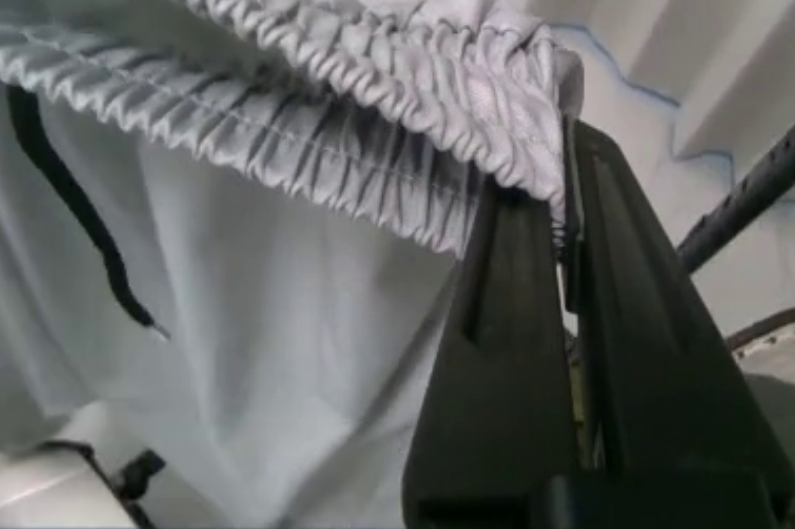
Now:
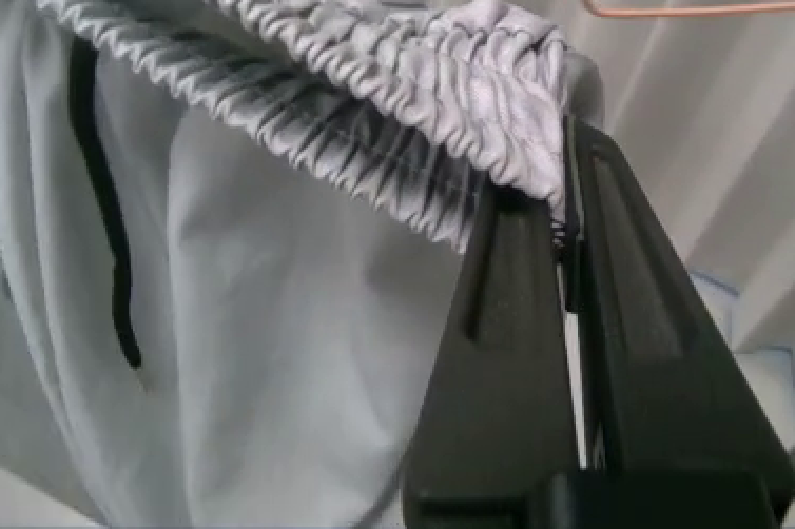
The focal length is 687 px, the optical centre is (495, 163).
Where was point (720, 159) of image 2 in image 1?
out of view
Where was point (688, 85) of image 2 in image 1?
out of view
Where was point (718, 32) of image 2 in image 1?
out of view
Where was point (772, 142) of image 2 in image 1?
out of view
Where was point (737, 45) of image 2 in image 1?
out of view
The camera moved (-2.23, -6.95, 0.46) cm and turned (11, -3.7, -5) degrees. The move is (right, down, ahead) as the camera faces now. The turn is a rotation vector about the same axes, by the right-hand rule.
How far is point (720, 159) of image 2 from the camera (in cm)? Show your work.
Same point in image 1: out of view, so can't triangulate
Depth ≈ 127.2 cm
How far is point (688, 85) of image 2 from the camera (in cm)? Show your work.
Same point in image 1: out of view, so can't triangulate
Depth ≈ 127.2 cm
